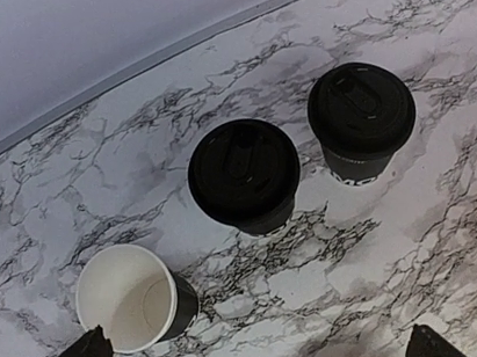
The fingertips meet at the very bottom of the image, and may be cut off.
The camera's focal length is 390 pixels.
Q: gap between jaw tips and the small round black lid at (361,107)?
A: approx. 240 millimetres
